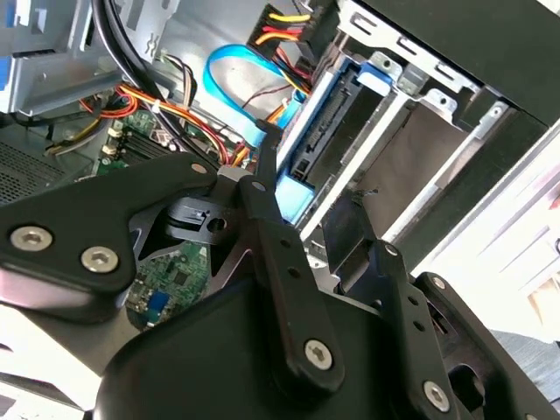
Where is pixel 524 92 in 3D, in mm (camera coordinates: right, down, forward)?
(114, -54, 158)

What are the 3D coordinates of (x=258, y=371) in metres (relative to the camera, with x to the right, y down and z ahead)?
(-0.004, 0.030, 0.063)

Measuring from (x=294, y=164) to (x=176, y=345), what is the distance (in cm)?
15.6

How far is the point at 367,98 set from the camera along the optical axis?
186 mm

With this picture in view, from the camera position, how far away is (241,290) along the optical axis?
79 millimetres

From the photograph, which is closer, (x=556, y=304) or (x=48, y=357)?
(x=48, y=357)

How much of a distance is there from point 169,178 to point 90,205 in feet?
0.081

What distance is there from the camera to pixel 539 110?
0.530 ft

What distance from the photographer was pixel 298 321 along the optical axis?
0.223 feet

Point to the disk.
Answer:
(325, 122)

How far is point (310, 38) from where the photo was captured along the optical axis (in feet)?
0.460

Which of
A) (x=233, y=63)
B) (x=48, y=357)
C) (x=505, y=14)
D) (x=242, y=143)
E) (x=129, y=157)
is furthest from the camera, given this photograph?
(x=129, y=157)

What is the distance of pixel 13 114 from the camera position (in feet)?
1.160

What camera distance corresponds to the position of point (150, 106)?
0.805ft

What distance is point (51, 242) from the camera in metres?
0.064

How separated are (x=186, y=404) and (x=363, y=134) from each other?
171mm

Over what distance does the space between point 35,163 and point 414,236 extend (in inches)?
13.51

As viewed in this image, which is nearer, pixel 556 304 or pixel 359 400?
pixel 359 400
